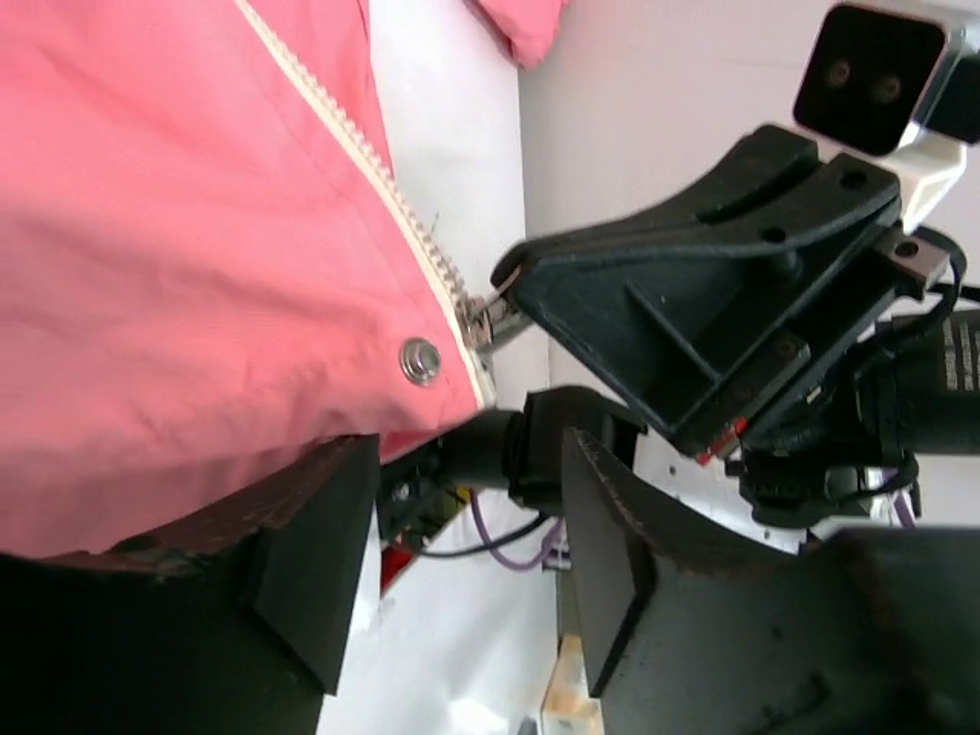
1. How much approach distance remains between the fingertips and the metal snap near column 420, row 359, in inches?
The metal snap near column 420, row 359: 0.3 inches.
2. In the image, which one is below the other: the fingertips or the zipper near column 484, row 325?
In the image, the fingertips are below the zipper near column 484, row 325.
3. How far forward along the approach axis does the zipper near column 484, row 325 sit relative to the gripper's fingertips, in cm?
Something like 2.0 centimetres.
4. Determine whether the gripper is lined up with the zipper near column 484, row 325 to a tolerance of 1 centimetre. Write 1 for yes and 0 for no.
0
